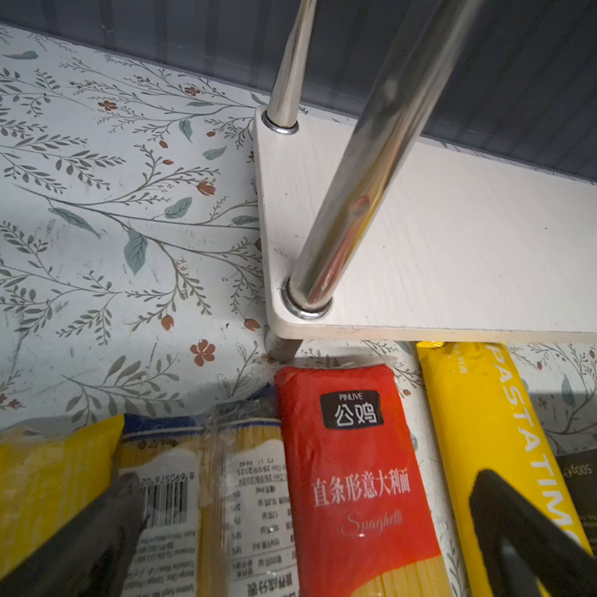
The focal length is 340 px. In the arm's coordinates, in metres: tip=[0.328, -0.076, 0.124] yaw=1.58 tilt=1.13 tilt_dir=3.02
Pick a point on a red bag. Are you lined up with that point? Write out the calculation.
Red bag: at (350, 465)
Going straight down, the gripper lands at: (254, 523)
Error right in the picture ≈ 0.050 m
Error up in the picture ≈ 0.026 m
Picture right, in the arm's axes = (cos(yaw), sin(yaw)) = (cos(1.58), sin(1.58)) = (-0.009, 1.000)
Picture up, in the arm's axes = (-sin(yaw), cos(yaw)) = (-1.000, -0.009)
Move = error right × picture right + error up × picture up = 0.050 × (-0.009, 1.000) + 0.026 × (-1.000, -0.009) = (-0.026, 0.050) m
Goal = tip + move = (0.328, -0.076) + (-0.026, 0.050) = (0.302, -0.026) m
Length of the move = √((-0.026)² + 0.050²) = 0.056 m
Lined up (within 0.02 m)? 0.056 ≥ 0.02, so no
